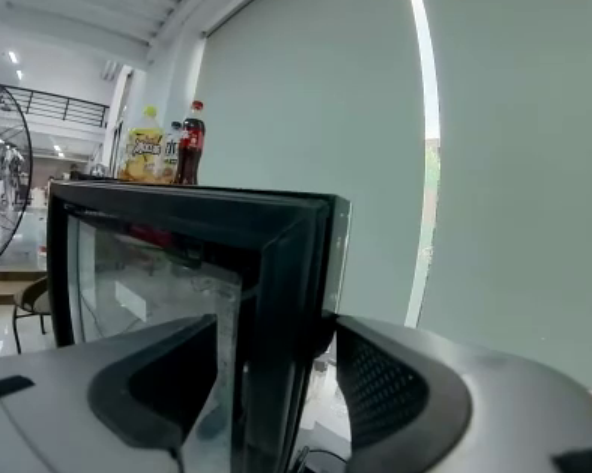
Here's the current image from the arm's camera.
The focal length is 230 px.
Is the point at (179, 38) farther from the camera than the point at (280, 57)?
A) No
B) Yes
B
From the viewpoint of this shot, is the point at (187, 47) under 10ft away?
A) Yes
B) No
A
nearer the camera? the point at (137, 95) or the point at (295, 42)
A) the point at (295, 42)
B) the point at (137, 95)
A
Which of the point at (226, 65) and the point at (272, 38) is at the greater distance from the camera?
A) the point at (226, 65)
B) the point at (272, 38)
A
